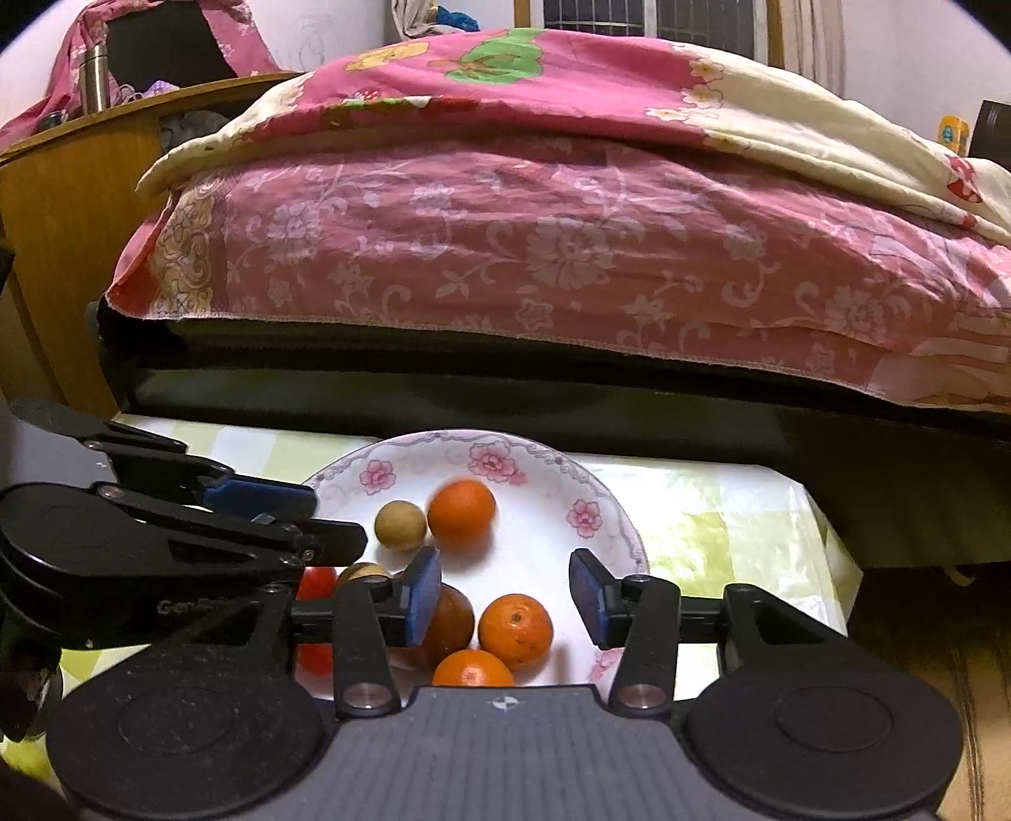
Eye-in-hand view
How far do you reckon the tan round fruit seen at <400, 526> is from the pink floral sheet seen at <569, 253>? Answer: 15.7 cm
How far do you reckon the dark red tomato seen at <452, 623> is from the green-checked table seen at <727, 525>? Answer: 15.1 cm
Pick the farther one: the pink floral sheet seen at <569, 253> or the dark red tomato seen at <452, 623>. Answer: the pink floral sheet
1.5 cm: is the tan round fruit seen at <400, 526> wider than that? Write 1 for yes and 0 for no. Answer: 1
